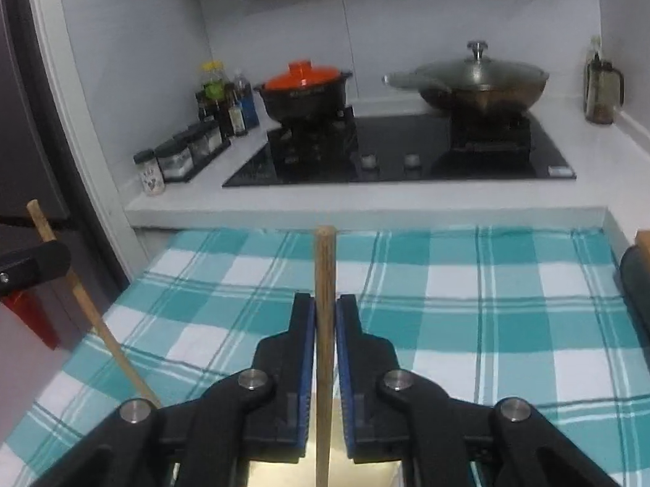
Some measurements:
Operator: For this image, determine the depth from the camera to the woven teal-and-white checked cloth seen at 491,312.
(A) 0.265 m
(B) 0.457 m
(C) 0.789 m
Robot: (B)
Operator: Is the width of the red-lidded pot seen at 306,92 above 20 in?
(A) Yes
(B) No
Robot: (B)
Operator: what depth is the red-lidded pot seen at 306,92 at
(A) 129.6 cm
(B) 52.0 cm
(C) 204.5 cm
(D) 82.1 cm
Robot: (D)
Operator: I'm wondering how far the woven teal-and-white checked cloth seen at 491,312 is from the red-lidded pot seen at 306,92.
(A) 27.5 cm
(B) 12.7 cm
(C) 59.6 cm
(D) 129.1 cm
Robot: (C)
